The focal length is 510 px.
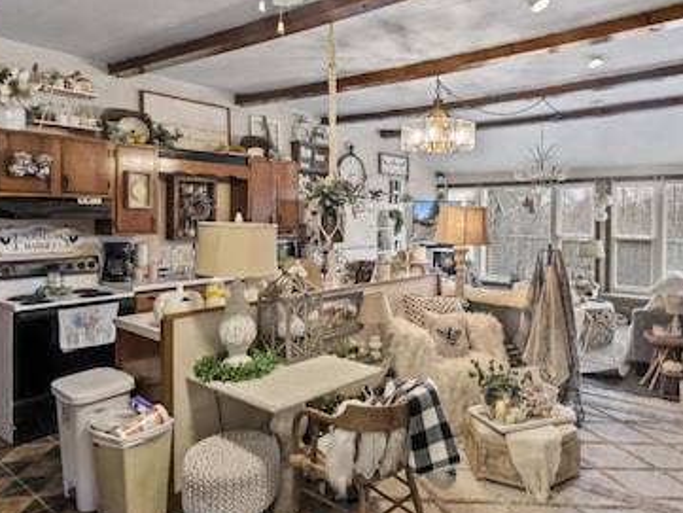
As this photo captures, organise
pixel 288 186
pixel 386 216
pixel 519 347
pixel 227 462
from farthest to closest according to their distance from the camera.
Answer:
pixel 386 216 > pixel 288 186 > pixel 519 347 > pixel 227 462

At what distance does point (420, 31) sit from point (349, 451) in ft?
9.23

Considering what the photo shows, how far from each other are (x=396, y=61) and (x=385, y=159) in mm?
3485

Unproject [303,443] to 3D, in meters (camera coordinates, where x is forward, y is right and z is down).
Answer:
(2.80, -0.18, 0.97)

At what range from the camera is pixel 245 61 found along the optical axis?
437 cm

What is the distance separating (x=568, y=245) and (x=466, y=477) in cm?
578

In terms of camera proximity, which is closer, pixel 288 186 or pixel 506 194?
pixel 288 186

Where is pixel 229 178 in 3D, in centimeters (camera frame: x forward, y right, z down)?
(544, -114, -84)

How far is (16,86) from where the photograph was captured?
377cm

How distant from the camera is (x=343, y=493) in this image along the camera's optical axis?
7.44 feet

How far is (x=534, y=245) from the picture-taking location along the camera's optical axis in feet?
26.8

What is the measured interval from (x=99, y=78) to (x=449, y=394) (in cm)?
392

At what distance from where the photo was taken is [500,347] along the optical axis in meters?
3.75

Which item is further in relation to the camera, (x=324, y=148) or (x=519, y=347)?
(x=324, y=148)

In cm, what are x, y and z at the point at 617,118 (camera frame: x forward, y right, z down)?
(626, 369, -184)

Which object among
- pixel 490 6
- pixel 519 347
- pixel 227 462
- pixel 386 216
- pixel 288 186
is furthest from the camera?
pixel 386 216

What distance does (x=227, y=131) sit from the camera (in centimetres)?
564

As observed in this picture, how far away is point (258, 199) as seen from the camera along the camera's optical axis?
5.53 metres

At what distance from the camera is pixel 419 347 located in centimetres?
343

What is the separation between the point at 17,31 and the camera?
3.80m

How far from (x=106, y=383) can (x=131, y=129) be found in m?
2.56

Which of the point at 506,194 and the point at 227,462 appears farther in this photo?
the point at 506,194

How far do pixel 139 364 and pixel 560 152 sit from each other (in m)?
6.47
